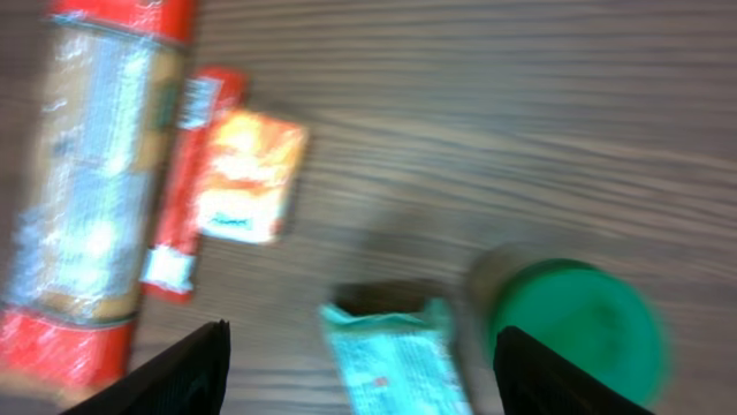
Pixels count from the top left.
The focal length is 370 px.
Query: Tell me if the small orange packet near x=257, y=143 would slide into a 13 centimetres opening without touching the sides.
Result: Yes
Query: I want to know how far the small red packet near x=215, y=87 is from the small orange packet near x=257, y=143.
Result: 5.5 centimetres
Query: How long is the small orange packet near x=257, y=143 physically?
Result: 7.7 centimetres
